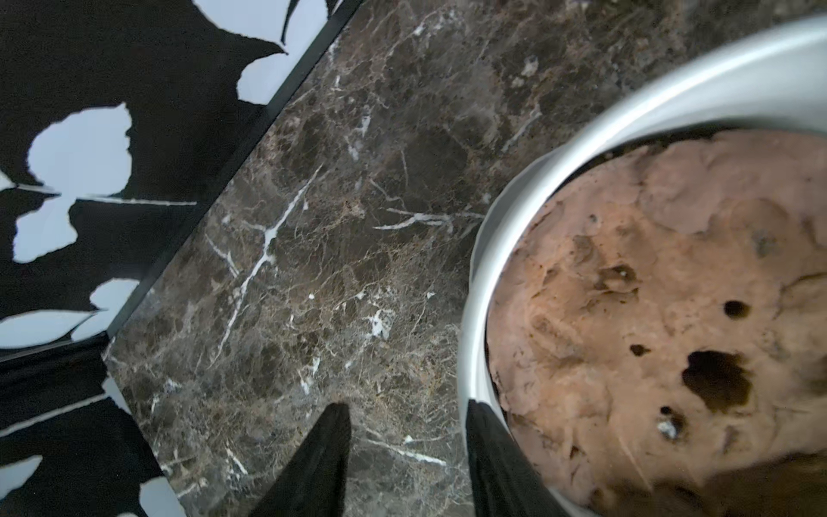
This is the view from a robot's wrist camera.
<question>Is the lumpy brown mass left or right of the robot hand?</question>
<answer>Right.</answer>
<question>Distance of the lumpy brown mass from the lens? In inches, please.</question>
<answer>5.0 inches.</answer>
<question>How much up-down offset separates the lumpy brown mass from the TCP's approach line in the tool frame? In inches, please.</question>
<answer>0.3 inches up.</answer>
